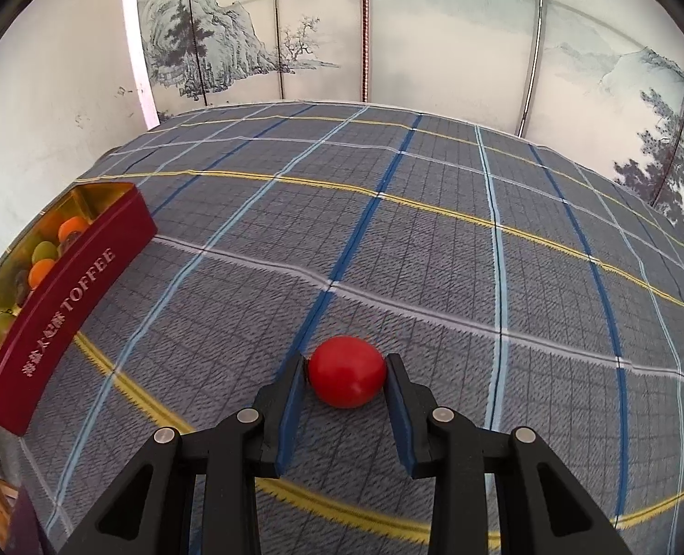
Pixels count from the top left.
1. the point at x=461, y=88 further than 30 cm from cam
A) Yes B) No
A
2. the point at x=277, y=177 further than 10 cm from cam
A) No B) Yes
B
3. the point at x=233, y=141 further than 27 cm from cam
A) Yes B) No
A
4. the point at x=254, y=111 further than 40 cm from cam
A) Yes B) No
A
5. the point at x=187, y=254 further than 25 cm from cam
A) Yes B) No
B
